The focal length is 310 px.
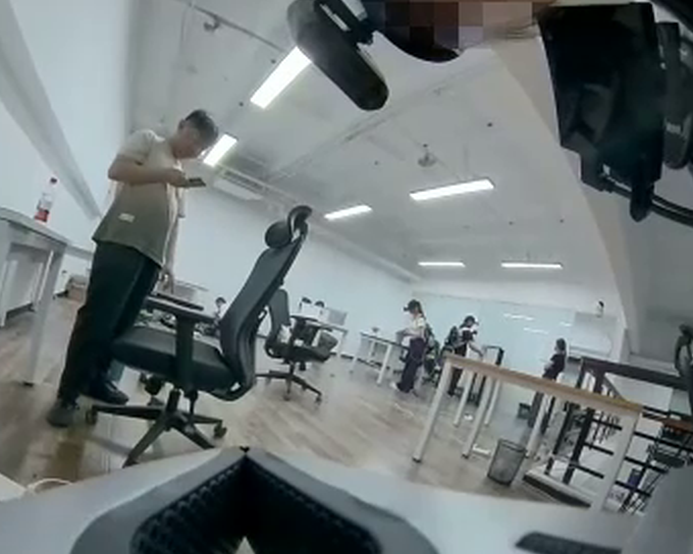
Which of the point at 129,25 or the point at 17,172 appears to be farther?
the point at 129,25

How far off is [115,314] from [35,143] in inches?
60.35

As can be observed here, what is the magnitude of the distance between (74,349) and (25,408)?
0.351m

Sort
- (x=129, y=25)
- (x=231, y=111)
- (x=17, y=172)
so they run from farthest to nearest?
(x=231, y=111)
(x=129, y=25)
(x=17, y=172)

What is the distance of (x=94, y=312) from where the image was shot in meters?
0.979

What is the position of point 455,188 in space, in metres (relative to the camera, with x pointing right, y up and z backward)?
(1.401, 1.106, -3.976)

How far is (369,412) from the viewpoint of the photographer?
2945mm

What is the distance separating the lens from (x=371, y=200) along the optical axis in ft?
19.308

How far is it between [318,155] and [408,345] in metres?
3.382

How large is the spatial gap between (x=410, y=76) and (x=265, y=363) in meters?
3.497

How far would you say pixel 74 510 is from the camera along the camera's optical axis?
0.144 ft

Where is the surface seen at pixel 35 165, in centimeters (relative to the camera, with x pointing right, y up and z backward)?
(-210.2, 86.6, -138.5)

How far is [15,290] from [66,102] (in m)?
1.654

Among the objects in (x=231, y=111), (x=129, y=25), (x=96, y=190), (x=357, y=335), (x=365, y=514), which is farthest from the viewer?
(x=357, y=335)

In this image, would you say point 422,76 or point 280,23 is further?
point 422,76

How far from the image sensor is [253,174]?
18.015 feet

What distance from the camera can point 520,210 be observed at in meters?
5.215

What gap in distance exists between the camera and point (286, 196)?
231.13 inches

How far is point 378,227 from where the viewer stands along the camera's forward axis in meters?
6.263

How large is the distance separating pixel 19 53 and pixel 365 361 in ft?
19.273

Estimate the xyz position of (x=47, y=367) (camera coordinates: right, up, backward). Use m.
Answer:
(-1.671, -0.527, -1.165)

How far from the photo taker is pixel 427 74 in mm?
2984

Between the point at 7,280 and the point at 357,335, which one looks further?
the point at 357,335
